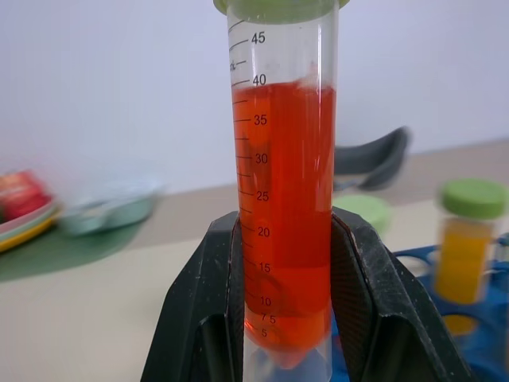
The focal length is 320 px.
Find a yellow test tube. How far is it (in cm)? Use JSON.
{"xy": [474, 203], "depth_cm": 17.4}
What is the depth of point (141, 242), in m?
0.434
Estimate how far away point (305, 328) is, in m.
0.091
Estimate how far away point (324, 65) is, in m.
0.075
